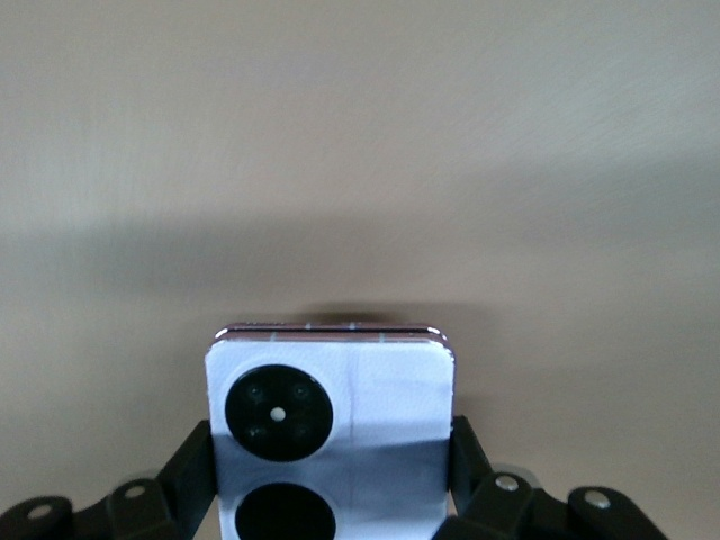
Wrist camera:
### is pixel 313,48 behind pixel 385,344 depth-wise
True or false?
True

### is pixel 428,448 further away than 0.07 meters from cam
True or false?
True

### Of pixel 171,131 and the phone seen at 338,394, is the latter farther from the camera? True or false?
False

### depth of pixel 165,162
A rough figure will do. Answer in a sentence.
The camera sees pixel 165,162 at a depth of 0.17 meters.

### Not the pixel distance, the real one: how far is the phone seen at 338,394 from pixel 165,162? A rough figure will do. Answer in a sentence.
The vector from the phone seen at 338,394 to pixel 165,162 has a length of 0.11 meters.

### If you measured straight from pixel 68,60 to pixel 385,344 with a ruler, what would you get? A rough figure will do. Answer in a sentence.
Pixel 385,344 lies at a distance from pixel 68,60 of about 0.16 meters.

### what is distance of pixel 68,60 to the camera
A rough figure will do. Answer in a sentence.
The estimated depth of pixel 68,60 from the camera is 0.16 meters.

